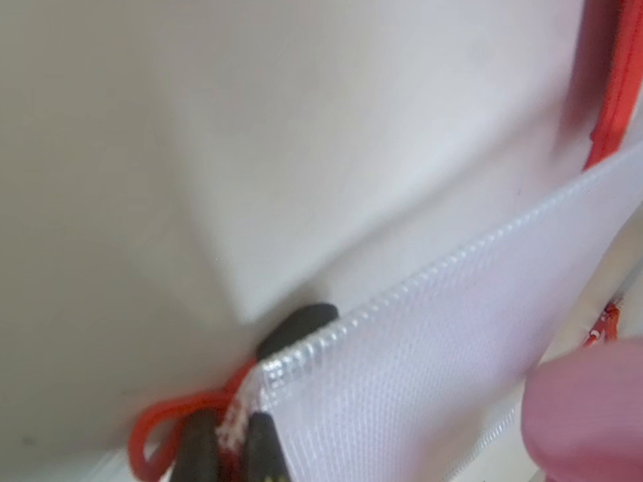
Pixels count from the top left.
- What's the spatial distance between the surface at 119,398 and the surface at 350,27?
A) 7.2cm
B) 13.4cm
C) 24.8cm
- A)
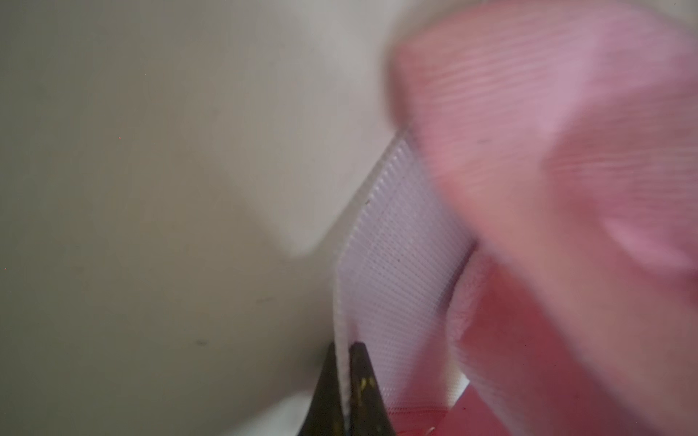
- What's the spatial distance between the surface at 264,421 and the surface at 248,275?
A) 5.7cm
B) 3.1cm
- A)
